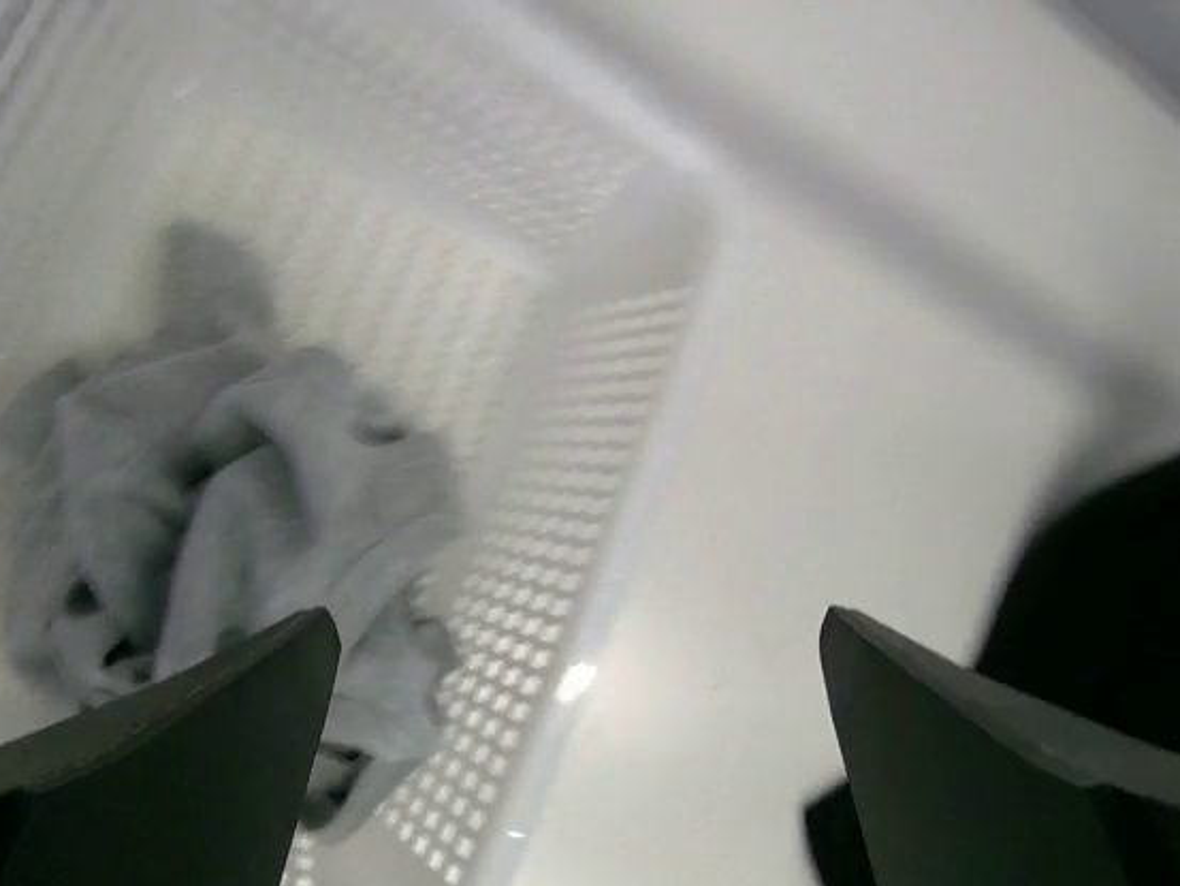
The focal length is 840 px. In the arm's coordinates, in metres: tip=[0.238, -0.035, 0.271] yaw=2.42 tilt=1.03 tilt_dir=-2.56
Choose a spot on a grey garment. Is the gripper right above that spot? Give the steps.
Grey garment: at (235, 485)
Going straight down, the gripper lands at: (390, 610)
Gap right in the image ≈ -0.057 m
Gap up in the image ≈ 0.040 m
Image right, in the arm's axes = (cos(yaw), sin(yaw)) = (cos(2.42), sin(2.42)) = (-0.751, 0.661)
Image up, in the arm's axes = (-sin(yaw), cos(yaw)) = (-0.661, -0.751)
Move = gap right × image right + gap up × image up = -0.057 × (-0.751, 0.661) + 0.040 × (-0.661, -0.751) = (0.016, -0.068) m
New position = tip + move = (0.238, -0.035) + (0.016, -0.068) = (0.254, -0.103) m
Distance to move = √(0.016² + (-0.068)²) = 0.070 m
Lined up (within 0.02 m)? 0.070 ≥ 0.02, so no
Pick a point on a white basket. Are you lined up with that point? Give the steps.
White basket: at (468, 214)
Going straight down, the gripper lands at: (390, 610)
Gap right in the image ≈ 0.040 m
Gap up in the image ≈ 0.183 m
Image right, in the arm's axes = (cos(yaw), sin(yaw)) = (cos(2.42), sin(2.42)) = (-0.751, 0.661)
Image up, in the arm's axes = (-sin(yaw), cos(yaw)) = (-0.661, -0.751)
Move = gap right × image right + gap up × image up = 0.040 × (-0.751, 0.661) + 0.183 × (-0.661, -0.751) = (-0.151, -0.111) m
New position = tip + move = (0.238, -0.035) + (-0.151, -0.111) = (0.087, -0.146) m
Distance to move = √((-0.151)² + (-0.111)²) = 0.187 m
Lined up (within 0.02 m)? 0.187 ≥ 0.02, so no
